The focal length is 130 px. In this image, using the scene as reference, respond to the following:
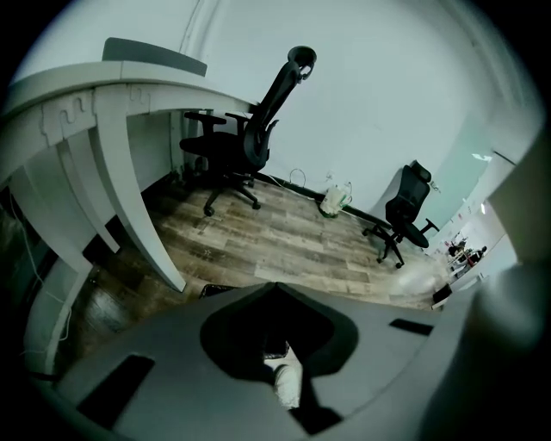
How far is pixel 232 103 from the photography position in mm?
356

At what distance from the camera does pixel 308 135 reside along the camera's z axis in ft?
3.677

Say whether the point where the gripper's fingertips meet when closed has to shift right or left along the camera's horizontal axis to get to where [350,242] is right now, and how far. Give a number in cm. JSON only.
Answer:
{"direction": "right", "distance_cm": 76.1}

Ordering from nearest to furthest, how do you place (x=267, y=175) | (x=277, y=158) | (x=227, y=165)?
(x=227, y=165) → (x=277, y=158) → (x=267, y=175)

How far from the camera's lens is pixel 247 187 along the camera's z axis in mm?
1306

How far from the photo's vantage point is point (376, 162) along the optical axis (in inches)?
46.96

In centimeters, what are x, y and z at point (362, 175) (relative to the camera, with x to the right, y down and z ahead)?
(103.3, -53.0, 132.0)

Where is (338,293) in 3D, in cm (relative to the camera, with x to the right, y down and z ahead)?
(43.0, 49.5, 76.1)

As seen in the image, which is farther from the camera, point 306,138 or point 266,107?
point 306,138

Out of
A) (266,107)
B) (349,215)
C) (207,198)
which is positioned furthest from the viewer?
(349,215)

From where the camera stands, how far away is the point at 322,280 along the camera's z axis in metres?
0.804

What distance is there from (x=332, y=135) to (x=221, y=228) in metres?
1.317

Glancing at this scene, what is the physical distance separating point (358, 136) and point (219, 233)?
5.094 feet

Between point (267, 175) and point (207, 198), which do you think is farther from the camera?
point (267, 175)

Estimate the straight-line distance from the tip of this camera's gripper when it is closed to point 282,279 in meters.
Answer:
0.690

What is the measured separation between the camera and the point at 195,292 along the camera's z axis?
0.525 metres

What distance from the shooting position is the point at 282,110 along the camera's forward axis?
0.982 meters

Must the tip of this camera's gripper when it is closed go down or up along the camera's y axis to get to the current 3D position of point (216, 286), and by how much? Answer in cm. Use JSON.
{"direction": "down", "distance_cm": 14.3}

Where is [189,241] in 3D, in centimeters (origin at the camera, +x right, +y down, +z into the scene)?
(-51.6, 13.0, 70.1)

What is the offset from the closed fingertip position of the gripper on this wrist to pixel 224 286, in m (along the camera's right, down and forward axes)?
(-0.160, 0.146, 0.242)

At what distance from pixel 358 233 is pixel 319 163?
36.53 inches

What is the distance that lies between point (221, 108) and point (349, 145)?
1.303m

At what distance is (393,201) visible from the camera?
121.8cm

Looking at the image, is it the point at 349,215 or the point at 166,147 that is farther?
the point at 349,215

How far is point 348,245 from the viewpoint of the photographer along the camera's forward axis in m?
1.162

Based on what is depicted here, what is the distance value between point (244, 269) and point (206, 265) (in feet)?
0.707

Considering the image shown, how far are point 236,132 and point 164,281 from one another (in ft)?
4.296
